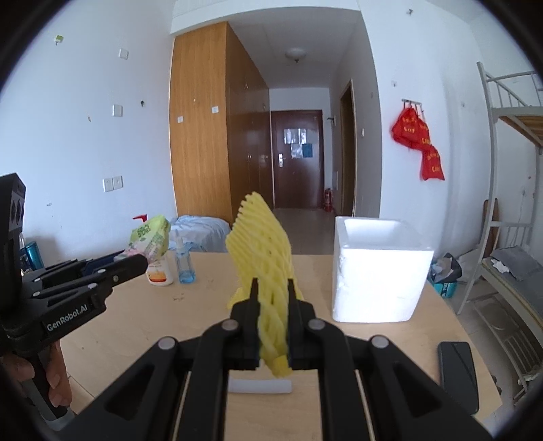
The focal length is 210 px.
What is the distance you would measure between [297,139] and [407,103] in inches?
110.60

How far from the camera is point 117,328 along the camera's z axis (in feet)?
1.052

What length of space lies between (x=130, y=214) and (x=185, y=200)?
2.105 ft

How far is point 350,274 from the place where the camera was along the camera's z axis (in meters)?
0.319

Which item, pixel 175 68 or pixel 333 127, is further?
pixel 333 127

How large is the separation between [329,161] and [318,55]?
2.155m

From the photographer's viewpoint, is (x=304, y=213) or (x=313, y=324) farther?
(x=304, y=213)

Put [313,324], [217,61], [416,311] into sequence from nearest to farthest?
[313,324] < [416,311] < [217,61]

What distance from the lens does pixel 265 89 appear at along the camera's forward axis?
320.1cm

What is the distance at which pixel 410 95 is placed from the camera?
113.6 centimetres

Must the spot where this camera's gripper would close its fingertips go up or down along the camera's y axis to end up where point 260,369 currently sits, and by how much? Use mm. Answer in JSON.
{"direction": "down", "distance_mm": 179}

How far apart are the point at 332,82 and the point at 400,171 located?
263.5 cm

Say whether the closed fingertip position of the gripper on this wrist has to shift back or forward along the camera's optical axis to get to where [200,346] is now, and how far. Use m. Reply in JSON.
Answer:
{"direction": "back", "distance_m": 0.067}

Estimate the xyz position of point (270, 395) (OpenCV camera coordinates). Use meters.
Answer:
(-0.002, 0.232, 0.225)

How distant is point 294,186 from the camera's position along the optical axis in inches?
162.33

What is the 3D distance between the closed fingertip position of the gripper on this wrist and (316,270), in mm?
450

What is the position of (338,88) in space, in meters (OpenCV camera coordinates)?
(1.014, -2.188, 2.525)

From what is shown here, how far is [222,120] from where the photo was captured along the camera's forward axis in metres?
1.547

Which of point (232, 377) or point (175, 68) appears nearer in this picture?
point (232, 377)

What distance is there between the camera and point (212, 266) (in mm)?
603

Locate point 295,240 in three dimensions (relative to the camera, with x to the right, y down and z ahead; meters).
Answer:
(0.300, 0.126, 2.704)

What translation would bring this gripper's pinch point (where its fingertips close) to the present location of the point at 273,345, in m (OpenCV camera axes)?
(-0.001, 0.011, -0.052)

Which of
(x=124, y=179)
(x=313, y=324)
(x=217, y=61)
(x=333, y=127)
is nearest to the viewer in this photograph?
(x=313, y=324)

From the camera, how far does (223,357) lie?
62 mm

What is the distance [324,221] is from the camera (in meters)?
3.379

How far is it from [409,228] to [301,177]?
12.589 feet

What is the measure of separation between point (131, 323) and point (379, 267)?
0.504 meters
